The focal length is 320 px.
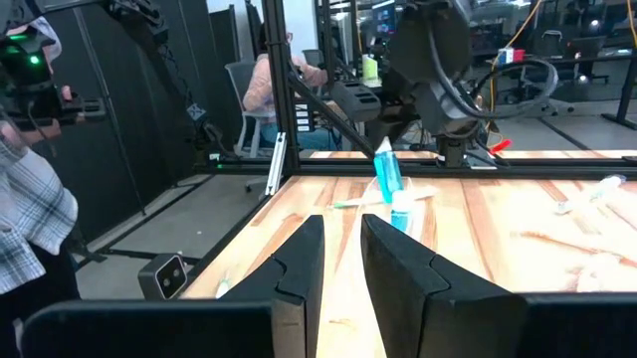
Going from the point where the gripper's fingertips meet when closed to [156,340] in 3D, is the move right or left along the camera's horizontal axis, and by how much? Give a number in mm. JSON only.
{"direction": "left", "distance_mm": 29}

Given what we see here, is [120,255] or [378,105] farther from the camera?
[120,255]

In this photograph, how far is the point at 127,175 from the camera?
2.52 m

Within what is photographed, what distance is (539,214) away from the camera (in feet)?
1.68

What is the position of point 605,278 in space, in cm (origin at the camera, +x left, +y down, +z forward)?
(-32.8, 11.5, 36.7)

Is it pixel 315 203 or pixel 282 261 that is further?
pixel 315 203

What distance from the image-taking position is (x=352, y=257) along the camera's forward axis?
1.503 feet

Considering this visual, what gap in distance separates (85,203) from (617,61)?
209.08 inches

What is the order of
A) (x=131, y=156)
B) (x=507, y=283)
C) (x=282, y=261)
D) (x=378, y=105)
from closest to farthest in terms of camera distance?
(x=282, y=261) < (x=378, y=105) < (x=507, y=283) < (x=131, y=156)

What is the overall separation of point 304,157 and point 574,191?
1.871ft

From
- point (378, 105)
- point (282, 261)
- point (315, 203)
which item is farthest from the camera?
point (315, 203)

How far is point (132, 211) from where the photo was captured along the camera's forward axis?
8.420 feet

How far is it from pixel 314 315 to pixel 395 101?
33.7 centimetres

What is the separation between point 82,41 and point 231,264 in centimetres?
246.0

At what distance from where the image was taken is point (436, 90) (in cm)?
32.9

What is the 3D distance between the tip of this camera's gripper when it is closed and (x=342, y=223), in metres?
0.45

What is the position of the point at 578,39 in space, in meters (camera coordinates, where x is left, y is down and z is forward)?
(-2.748, -1.457, 3.385)

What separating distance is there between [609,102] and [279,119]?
4.68m

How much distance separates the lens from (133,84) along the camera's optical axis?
256.4 centimetres

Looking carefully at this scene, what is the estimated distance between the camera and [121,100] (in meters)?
2.46

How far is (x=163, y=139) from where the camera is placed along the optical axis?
9.449 feet

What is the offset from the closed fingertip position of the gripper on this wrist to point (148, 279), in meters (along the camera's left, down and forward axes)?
(0.205, 0.100, 0.265)

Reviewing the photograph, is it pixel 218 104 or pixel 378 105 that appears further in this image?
pixel 218 104

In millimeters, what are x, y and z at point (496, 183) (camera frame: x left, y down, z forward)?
(-351, 11, 635)

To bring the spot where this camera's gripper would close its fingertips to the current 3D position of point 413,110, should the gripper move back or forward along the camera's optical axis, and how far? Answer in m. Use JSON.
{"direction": "forward", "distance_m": 0.278}

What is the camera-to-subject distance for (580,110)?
12.631 feet

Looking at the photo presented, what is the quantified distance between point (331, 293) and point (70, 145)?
2.37 metres
